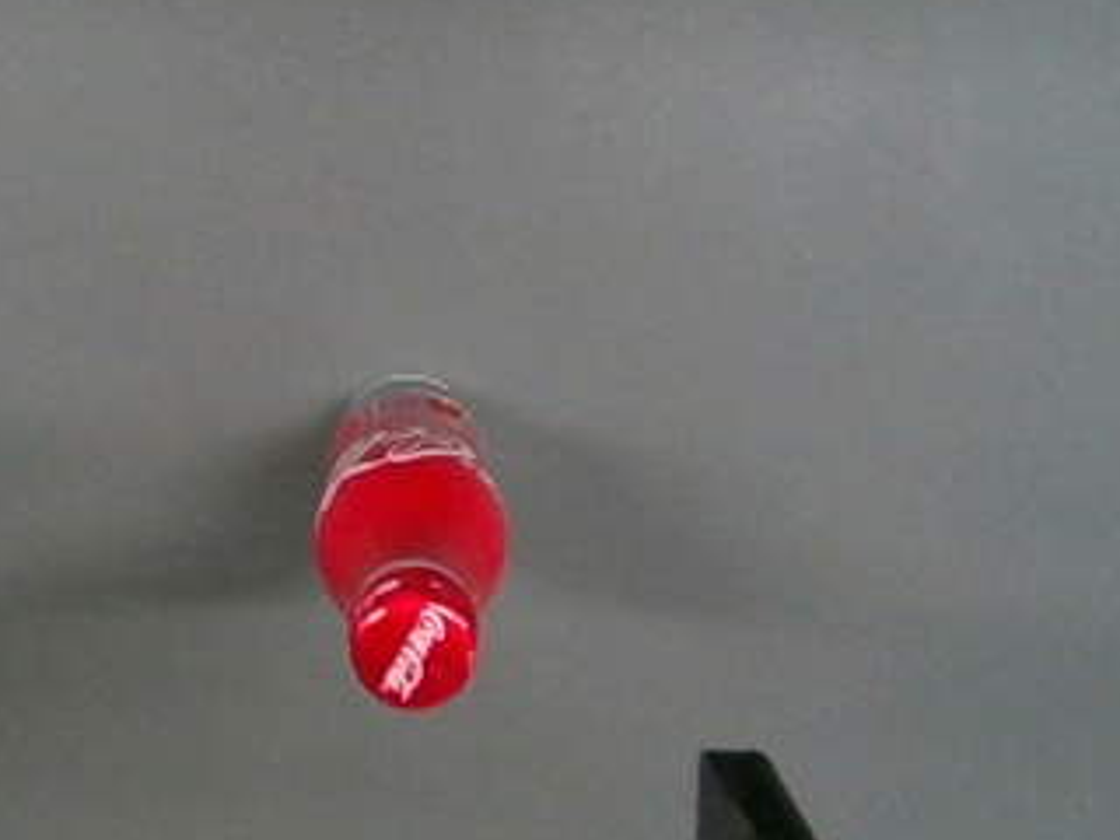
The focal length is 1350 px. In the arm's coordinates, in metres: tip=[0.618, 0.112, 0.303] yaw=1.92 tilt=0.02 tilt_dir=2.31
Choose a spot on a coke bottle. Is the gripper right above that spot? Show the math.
Coke bottle: pixel (411, 540)
Where the gripper would land: (340, 362)
Gap right in the picture: about 0.018 m
Gap up in the picture: about -0.019 m
Picture right, in the arm's axes = (cos(yaw), sin(yaw)) = (cos(1.92), sin(1.92)) = (-0.342, 0.940)
Picture up, in the arm's axes = (-sin(yaw), cos(yaw)) = (-0.940, -0.342)
Move = gap right * picture right + gap up * picture up = 0.018 * (-0.342, 0.940) + (-0.019) * (-0.940, -0.342) = (0.012, 0.023) m
Target = tip + move = (0.618, 0.112) + (0.012, 0.023) = (0.630, 0.135) m
Length of the move = sqrt(0.012^2 + 0.023^2) = 0.026 m
Lined up (within 0.02 m)? 0.026 >= 0.02, so no
